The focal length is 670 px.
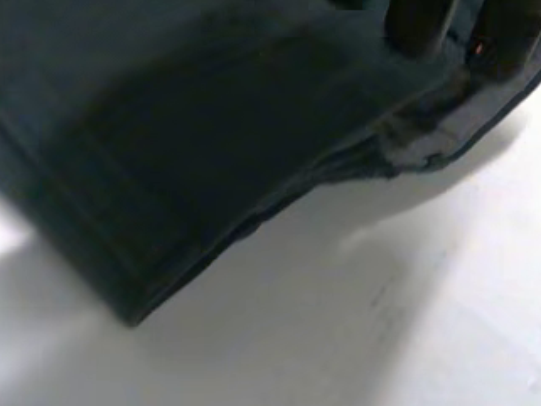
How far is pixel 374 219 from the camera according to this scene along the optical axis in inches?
8.16

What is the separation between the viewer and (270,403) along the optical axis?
152 millimetres

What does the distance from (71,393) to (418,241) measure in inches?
4.53

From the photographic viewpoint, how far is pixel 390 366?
0.559 feet

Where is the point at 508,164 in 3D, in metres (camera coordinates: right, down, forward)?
(0.094, -0.016, 0.265)

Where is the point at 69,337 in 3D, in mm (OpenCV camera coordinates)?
(-44, 30, 146)

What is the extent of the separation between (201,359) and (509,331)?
0.095 meters

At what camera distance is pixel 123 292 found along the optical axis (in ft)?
0.499

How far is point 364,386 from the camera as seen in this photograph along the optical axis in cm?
16.3

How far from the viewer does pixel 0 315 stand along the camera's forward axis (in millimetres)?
144

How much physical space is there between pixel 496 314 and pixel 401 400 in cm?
5.1

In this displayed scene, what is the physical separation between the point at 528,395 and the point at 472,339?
0.77 inches

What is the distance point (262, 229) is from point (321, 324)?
31mm

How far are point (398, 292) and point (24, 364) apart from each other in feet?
0.329

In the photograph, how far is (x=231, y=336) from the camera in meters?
0.160

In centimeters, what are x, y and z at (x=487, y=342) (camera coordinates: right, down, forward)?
(6.1, 3.9, 18.9)

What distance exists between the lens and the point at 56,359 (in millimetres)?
142

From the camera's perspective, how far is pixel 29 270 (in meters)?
0.153
